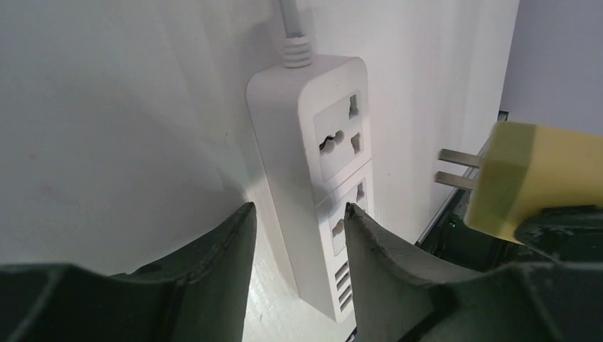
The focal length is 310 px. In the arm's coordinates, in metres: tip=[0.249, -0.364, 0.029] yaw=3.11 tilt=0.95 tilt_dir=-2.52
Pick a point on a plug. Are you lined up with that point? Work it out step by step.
Plug: at (541, 163)
Spot straight below the gripper: (299, 208)
Gap right in the image ≈ 0.017 m
Gap up in the image ≈ 0.039 m
Image right, in the arm's axes = (cos(yaw), sin(yaw)) = (cos(3.11), sin(3.11)) = (-1.000, 0.032)
Image up, in the arm's axes = (-sin(yaw), cos(yaw)) = (-0.032, -1.000)
Move = gap right * image right + gap up * image up = 0.017 * (-1.000, 0.032) + 0.039 * (-0.032, -1.000) = (-0.018, -0.038) m
Target = tip + move = (0.249, -0.364) + (-0.018, -0.038) = (0.231, -0.402) m
Distance to move = sqrt((-0.018)^2 + (-0.038)^2) = 0.042 m
Lined up (within 0.02 m)? 0.042 >= 0.02, so no
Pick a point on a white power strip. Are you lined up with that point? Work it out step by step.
White power strip: at (306, 101)
Spot straight below the gripper: (299, 208)
Gap right in the image ≈ -0.009 m (as if seen from straight overhead; perspective puts the point's pixel right of the landing spot)
Gap up in the image ≈ 0.054 m
Image right, in the arm's axes = (cos(yaw), sin(yaw)) = (cos(3.11), sin(3.11)) = (-1.000, 0.032)
Image up, in the arm's axes = (-sin(yaw), cos(yaw)) = (-0.032, -1.000)
Move = gap right * image right + gap up * image up = -0.009 * (-1.000, 0.032) + 0.054 * (-0.032, -1.000) = (0.007, -0.054) m
Target = tip + move = (0.249, -0.364) + (0.007, -0.054) = (0.256, -0.418) m
Distance to move = sqrt(0.007^2 + (-0.054)^2) = 0.054 m
Lined up (within 0.02 m)? 0.054 >= 0.02, so no
